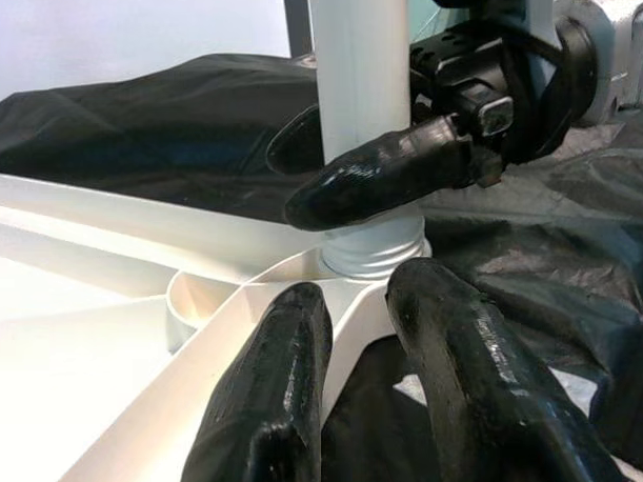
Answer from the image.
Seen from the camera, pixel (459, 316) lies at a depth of 7.0 cm.
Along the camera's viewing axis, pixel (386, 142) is 14.4 cm out.
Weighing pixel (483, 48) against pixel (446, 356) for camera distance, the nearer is pixel (446, 356).
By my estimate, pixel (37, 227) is 27.8 cm from the camera.
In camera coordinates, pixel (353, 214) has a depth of 14.4 cm.
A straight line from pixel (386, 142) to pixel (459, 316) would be 8.7 cm long.
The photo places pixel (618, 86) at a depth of 16.1 cm.
